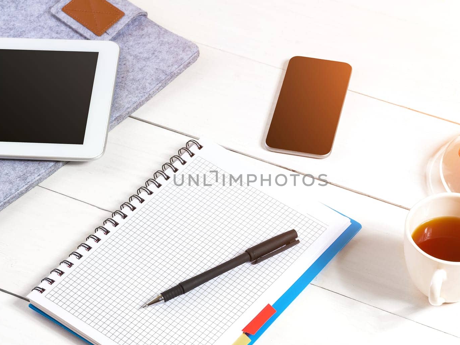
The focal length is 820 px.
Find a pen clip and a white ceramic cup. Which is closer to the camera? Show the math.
Pen clip: pixel (276, 252), depth: about 68.8 cm
White ceramic cup: pixel (445, 271), depth: about 61.0 cm
Compare the depths: 61.0 < 68.8
Closer to the camera: white ceramic cup
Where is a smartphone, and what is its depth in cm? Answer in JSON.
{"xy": [308, 107], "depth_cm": 79.4}
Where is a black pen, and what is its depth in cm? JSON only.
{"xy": [233, 263], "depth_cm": 67.7}
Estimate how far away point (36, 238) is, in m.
0.730
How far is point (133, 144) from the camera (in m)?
0.791
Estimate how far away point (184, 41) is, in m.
0.849
